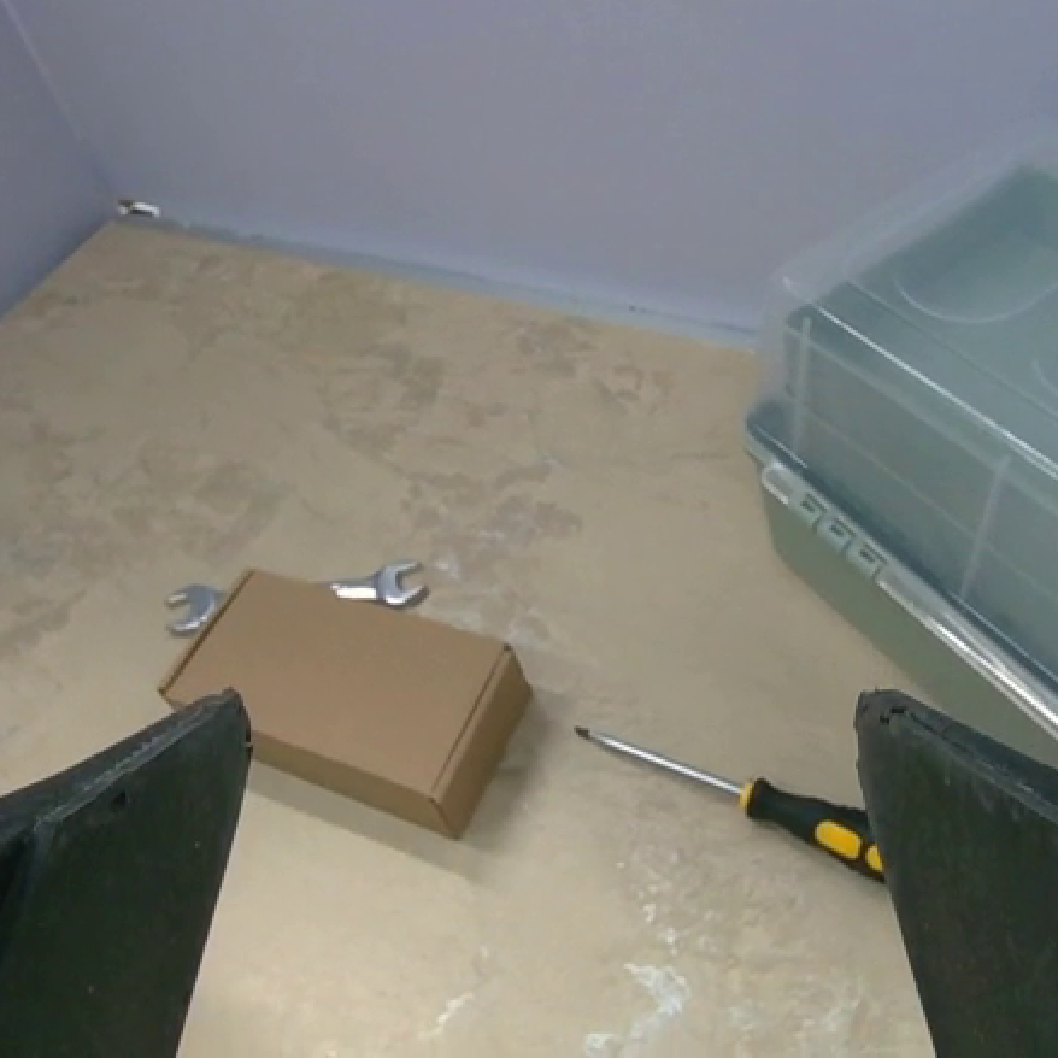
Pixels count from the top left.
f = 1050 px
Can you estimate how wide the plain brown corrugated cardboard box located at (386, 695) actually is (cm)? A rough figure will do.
10cm
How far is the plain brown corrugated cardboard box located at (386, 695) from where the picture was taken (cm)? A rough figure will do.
55cm
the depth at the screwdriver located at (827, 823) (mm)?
503mm
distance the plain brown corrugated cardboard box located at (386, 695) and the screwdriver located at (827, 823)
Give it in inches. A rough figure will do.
9in
